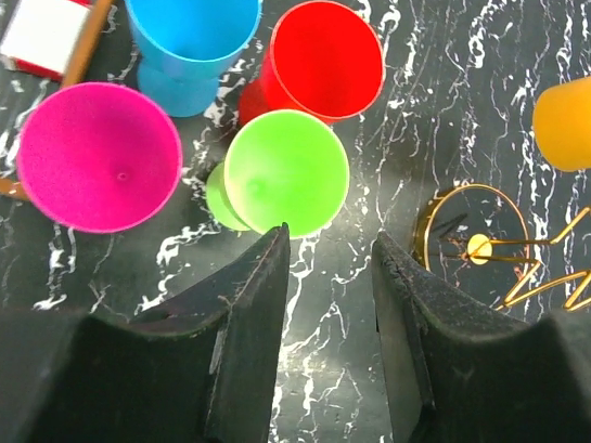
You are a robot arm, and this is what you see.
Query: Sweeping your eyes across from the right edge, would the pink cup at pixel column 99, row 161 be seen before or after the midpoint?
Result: after
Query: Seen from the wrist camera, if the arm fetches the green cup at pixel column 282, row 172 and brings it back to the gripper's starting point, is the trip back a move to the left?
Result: no
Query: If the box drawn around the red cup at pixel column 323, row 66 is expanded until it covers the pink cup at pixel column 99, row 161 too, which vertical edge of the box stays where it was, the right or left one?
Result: right
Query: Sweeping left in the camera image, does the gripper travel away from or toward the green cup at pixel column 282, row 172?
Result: toward
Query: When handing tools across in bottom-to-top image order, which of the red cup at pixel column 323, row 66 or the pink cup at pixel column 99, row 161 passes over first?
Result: the pink cup
